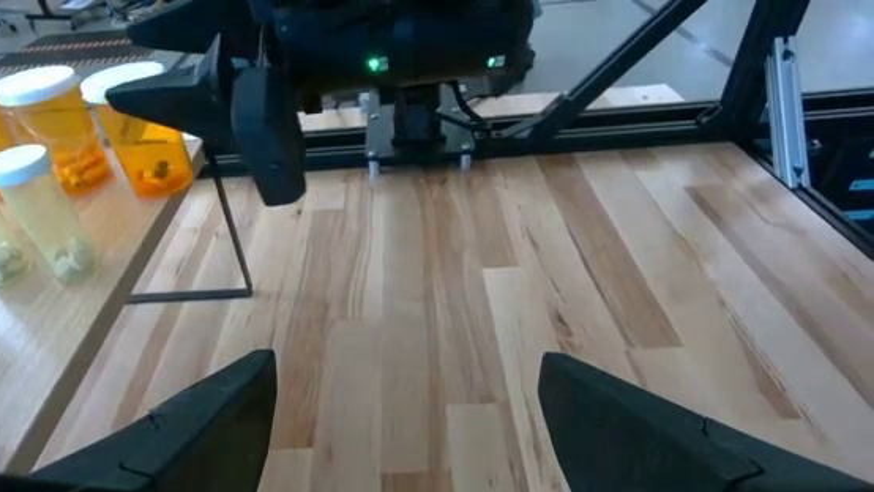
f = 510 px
Operator: Would you say the end effector should go up or down, in its camera view, to point directly at the white cap near (33, 85)?
Robot: That's a move up.
Operator: How far left/right must the TCP travel to sit in line with the white cap near (33, 85) in cm?
Robot: My estimate is 19.9 cm to the left.
Operator: would 31 cm of forward travel leave the gripper short of the white cap near (33, 85)
(Y/N)
Robot: N.
